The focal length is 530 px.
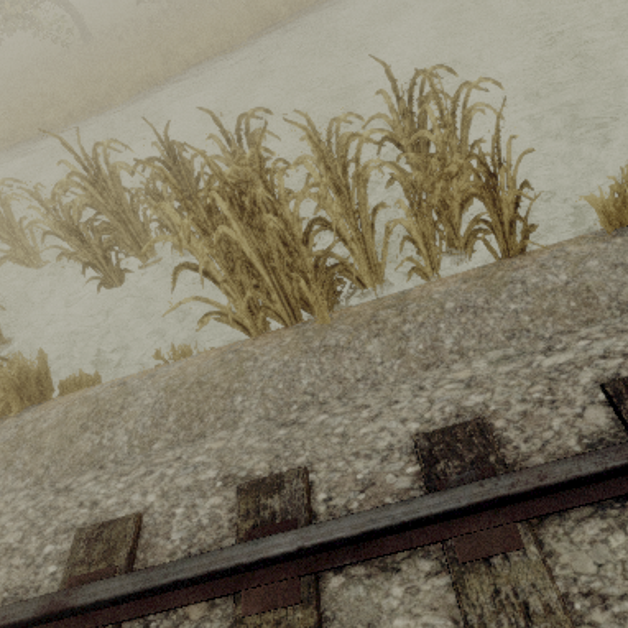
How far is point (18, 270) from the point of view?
855 cm

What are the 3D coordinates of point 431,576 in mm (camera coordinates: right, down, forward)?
(512, 1127, 2352)

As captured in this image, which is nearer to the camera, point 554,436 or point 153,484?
point 554,436

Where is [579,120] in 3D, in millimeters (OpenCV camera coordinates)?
(3328, -2433, 6354)

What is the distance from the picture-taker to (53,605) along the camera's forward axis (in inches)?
103

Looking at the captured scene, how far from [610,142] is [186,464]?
567cm

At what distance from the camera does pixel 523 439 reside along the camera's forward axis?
2.65 meters

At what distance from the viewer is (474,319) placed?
3.52 meters

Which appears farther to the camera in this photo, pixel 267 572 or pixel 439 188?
pixel 439 188

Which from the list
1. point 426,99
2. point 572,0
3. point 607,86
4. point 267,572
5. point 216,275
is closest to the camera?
point 267,572

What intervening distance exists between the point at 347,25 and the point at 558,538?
1346 cm

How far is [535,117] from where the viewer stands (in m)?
6.77

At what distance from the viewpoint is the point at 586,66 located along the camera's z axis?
7.32m

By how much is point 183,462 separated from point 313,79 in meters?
9.49

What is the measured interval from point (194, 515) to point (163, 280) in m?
4.36

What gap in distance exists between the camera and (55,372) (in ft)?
19.9

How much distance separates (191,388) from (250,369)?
1.54ft

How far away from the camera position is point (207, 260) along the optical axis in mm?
4542

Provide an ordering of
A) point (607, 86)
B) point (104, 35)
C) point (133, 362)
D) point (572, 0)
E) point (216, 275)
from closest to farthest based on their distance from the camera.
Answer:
point (216, 275), point (133, 362), point (607, 86), point (572, 0), point (104, 35)

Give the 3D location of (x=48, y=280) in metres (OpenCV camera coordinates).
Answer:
(-3.96, -0.53, 7.94)

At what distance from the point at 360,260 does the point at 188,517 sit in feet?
8.86

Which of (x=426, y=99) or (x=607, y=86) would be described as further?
(x=607, y=86)

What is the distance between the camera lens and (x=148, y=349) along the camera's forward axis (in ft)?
19.1
